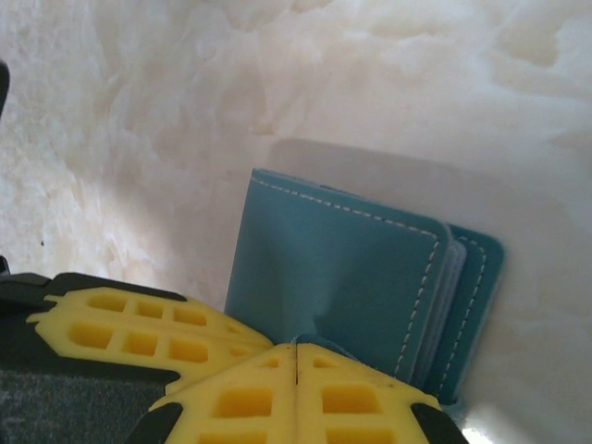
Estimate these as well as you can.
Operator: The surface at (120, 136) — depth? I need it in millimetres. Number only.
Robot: 215
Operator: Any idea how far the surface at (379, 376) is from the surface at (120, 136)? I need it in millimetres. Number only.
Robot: 205
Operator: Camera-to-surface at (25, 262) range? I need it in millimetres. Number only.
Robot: 342
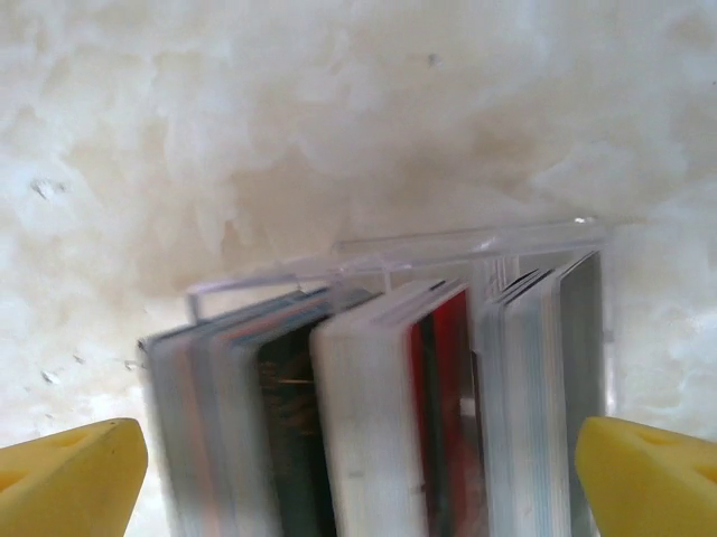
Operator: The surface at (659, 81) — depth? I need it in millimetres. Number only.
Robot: 142
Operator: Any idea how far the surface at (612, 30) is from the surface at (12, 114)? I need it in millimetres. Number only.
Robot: 217
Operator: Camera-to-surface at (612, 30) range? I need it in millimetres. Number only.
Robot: 141
